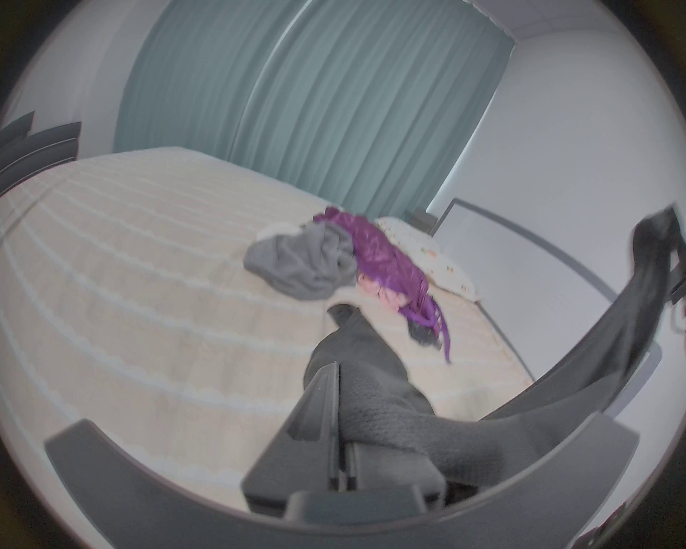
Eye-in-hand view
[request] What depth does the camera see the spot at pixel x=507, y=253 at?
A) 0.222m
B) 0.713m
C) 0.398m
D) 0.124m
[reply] B)
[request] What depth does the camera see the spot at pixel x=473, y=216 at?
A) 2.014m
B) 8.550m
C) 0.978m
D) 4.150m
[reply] C)
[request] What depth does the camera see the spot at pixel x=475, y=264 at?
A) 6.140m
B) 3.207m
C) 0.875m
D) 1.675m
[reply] C)
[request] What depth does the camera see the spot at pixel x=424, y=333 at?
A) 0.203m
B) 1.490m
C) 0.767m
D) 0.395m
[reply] D)
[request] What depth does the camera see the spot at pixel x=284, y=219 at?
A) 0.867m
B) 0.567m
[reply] B)
